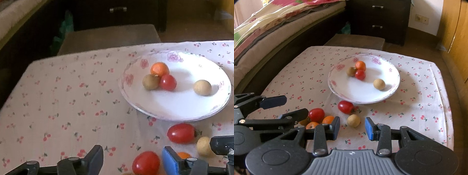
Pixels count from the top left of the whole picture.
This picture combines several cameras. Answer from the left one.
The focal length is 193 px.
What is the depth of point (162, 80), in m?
0.314
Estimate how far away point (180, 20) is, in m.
1.217
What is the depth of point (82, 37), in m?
0.529
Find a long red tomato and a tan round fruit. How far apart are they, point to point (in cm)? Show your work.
Long red tomato: at (181, 133), depth ≈ 24.5 cm
Tan round fruit: at (203, 146), depth ≈ 23.0 cm
Difference across the image ≈ 3.1 cm
Depth difference = 24.5 - 23.0 = 1.5 cm
Straight-line distance = √(difference across the image² + depth difference²) = √(3.1² + 1.5²) = 3.4 cm
